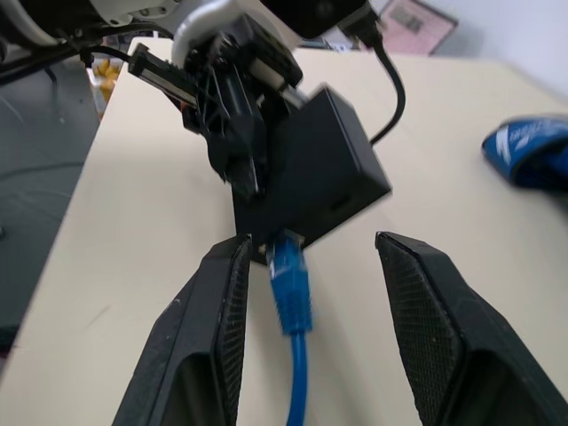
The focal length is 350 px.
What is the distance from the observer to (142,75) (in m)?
0.174

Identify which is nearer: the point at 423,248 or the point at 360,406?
the point at 423,248

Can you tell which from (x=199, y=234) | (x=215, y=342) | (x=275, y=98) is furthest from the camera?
(x=199, y=234)

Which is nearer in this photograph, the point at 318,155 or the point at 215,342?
the point at 215,342

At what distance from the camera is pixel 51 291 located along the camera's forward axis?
0.749 feet

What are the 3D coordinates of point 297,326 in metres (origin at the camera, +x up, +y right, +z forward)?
(-0.037, 0.006, 0.115)

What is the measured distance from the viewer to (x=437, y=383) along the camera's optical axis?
65 mm

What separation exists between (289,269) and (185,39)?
13.0 cm

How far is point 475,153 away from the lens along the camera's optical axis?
0.427 metres

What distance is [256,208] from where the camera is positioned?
0.454ft

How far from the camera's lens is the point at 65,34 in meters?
0.230

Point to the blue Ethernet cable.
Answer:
(291,293)

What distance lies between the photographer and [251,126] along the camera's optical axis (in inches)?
5.47

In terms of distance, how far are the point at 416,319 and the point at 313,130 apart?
0.260 feet

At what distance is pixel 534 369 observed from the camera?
0.183 ft

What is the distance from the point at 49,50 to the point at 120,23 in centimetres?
5.6

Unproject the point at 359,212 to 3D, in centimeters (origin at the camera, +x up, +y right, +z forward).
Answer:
(0.0, 2.8, 12.3)
